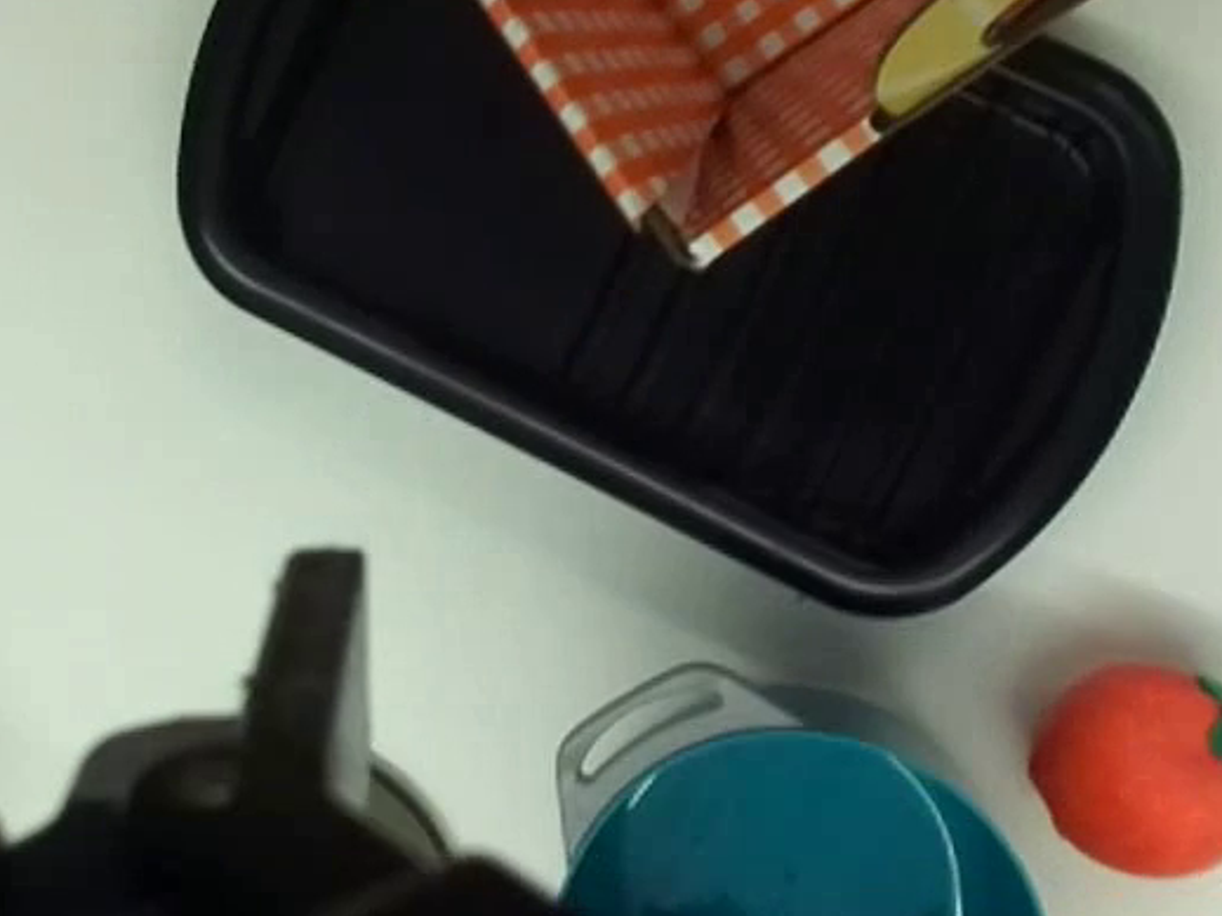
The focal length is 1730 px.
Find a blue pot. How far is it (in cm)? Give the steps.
Position in the image: (778, 858)
Edges: (564, 842), (992, 824)
Apparent size = sqrt((992 - 564)^2 + (842 - 824)^2) = 428 px
Physical size ≈ 9.7 cm
Depth = focal length * physical size / apparent size = 1730 * 9.7 / 428 = 39.2 cm
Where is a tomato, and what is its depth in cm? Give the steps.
Position in the image: (1152, 771)
Edges: (1088, 670), (1191, 876)
Apparent size = sqrt((1191 - 1088)^2 + (876 - 670)^2) = 230 px
Physical size ≈ 5.4 cm
Depth = focal length * physical size / apparent size = 1730 * 5.4 / 230 = 40.6 cm
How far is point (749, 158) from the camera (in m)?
0.374
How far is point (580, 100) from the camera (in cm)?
34.2
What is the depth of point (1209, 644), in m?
0.452
